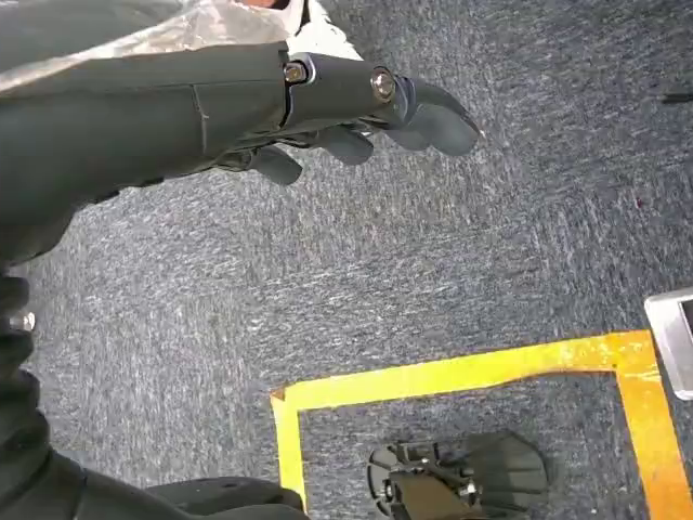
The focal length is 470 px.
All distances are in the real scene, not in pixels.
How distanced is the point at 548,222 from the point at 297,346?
1.289 feet

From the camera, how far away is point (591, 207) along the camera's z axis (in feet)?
1.805

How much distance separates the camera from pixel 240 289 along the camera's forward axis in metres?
0.775

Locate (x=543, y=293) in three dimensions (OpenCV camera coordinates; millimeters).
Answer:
(237, 40, 558)

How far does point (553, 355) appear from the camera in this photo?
54.0 centimetres

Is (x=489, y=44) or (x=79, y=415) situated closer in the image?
(x=489, y=44)

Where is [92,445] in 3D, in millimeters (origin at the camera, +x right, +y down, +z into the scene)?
(-487, 357, 881)

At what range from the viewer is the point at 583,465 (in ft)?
1.663

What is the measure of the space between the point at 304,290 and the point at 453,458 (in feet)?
1.037

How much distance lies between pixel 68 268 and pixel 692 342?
1.107 metres

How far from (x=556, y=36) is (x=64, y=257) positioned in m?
1.036

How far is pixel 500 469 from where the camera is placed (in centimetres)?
53.3

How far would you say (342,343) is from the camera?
2.199 ft

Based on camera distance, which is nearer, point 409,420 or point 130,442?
point 409,420

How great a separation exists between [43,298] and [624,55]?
1172 millimetres

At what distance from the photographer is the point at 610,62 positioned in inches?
22.53

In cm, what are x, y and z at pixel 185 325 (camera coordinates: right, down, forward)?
(-28.4, 11.6, 81.9)

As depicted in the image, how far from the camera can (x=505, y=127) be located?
0.616 m

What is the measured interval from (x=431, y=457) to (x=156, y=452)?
0.502 m

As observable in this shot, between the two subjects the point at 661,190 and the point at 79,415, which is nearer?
the point at 661,190

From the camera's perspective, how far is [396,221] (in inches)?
26.19
